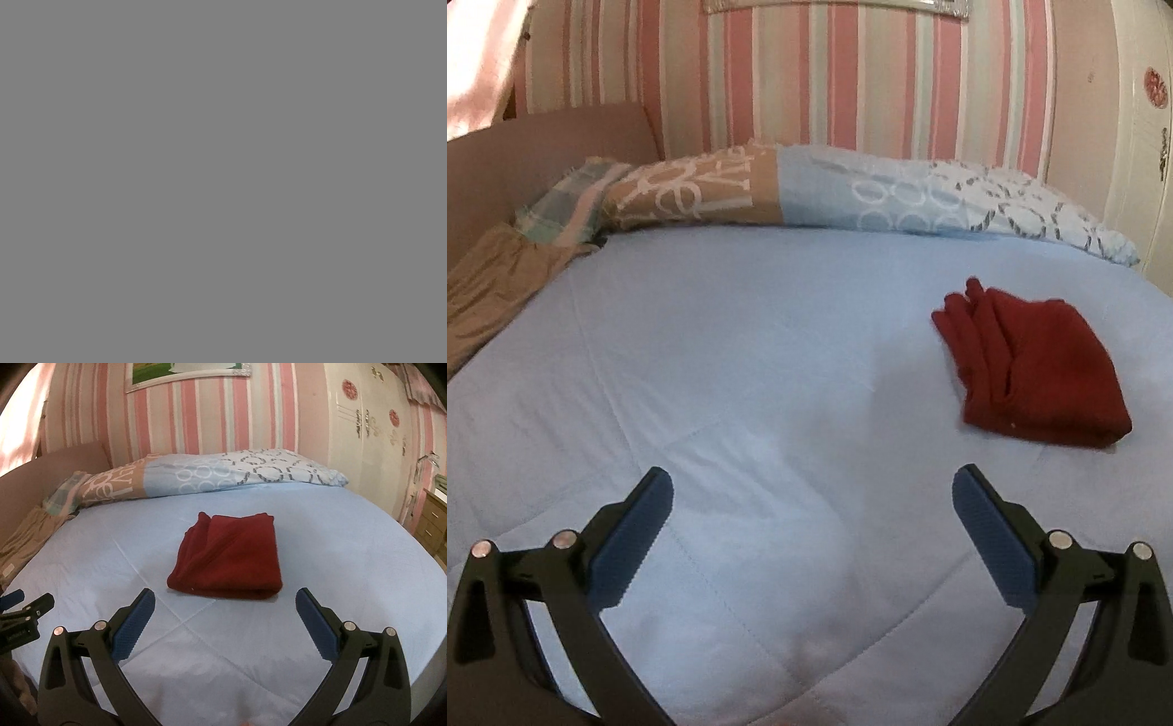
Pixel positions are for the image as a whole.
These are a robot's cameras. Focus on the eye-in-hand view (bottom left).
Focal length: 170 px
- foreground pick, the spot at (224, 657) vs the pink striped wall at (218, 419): spot at (224, 657)
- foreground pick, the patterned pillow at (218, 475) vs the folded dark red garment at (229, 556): folded dark red garment
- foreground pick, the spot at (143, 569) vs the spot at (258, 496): spot at (143, 569)
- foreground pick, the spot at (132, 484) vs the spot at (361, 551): spot at (361, 551)
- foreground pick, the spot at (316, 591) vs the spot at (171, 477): spot at (316, 591)
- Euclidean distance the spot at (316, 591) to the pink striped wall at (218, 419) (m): 1.781
